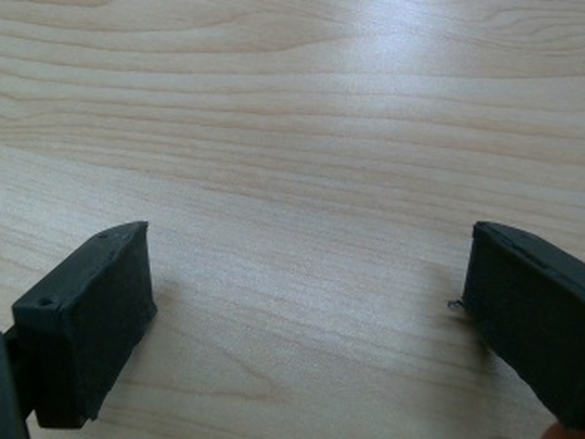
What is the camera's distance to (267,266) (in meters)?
0.107

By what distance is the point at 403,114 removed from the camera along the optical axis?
0.135 meters

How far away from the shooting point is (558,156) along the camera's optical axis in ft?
0.423

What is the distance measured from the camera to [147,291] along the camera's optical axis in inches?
3.69

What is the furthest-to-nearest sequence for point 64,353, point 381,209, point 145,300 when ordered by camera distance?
point 381,209
point 145,300
point 64,353

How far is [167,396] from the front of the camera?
9.1 cm

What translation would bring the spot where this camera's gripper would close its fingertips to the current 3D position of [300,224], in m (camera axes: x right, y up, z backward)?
(-0.002, 0.005, -0.001)

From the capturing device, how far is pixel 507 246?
78mm

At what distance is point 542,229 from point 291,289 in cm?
7.4

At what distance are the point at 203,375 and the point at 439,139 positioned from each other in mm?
100

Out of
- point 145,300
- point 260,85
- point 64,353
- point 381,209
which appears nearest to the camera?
point 64,353

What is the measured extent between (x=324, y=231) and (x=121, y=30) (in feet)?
0.377

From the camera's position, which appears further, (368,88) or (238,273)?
(368,88)

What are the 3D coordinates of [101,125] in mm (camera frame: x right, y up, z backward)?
(-63, 31, -129)

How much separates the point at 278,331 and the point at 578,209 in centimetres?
9.5

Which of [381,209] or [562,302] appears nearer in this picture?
[562,302]

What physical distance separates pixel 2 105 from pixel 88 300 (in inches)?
4.30

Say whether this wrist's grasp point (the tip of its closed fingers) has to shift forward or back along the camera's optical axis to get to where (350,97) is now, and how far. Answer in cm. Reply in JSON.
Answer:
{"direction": "forward", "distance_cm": 2.5}

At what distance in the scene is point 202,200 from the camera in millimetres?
116

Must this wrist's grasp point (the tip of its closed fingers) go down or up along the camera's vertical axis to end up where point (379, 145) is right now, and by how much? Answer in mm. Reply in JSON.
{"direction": "up", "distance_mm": 30}

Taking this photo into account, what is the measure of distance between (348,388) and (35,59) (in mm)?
155

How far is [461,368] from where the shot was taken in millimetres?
97

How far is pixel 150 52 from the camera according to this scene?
0.146m

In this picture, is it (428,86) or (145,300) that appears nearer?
(145,300)

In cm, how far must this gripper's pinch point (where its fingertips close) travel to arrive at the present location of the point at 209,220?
2.9

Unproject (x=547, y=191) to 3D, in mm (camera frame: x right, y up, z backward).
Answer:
(77, 9, -122)

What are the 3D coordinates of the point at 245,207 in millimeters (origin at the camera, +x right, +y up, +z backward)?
(-14, 3, -116)
